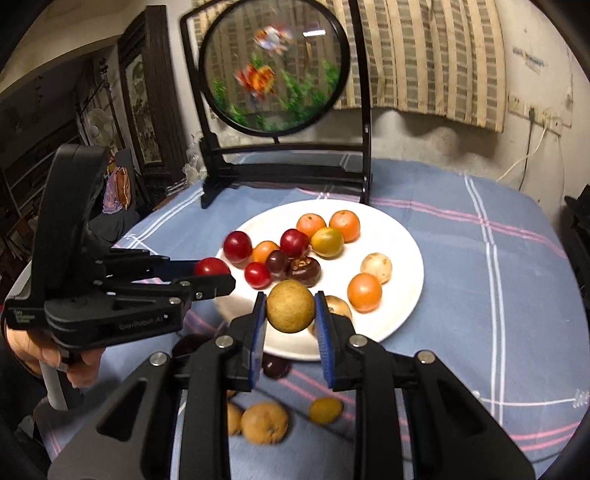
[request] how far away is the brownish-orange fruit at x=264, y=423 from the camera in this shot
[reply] 13 centimeters.
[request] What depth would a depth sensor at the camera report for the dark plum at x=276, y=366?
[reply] About 18 centimeters.
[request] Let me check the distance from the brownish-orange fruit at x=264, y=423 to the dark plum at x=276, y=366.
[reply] Roughly 6 centimeters in a straight line.
